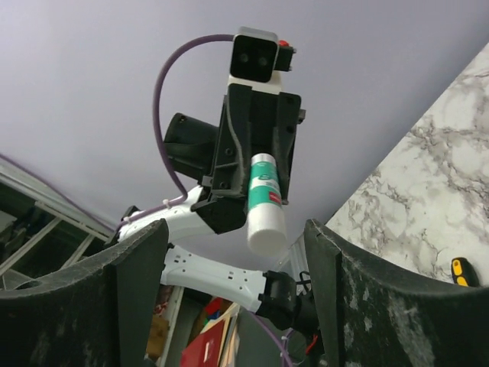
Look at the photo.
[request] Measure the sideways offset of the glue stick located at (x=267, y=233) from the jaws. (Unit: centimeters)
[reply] 1.6 cm to the right
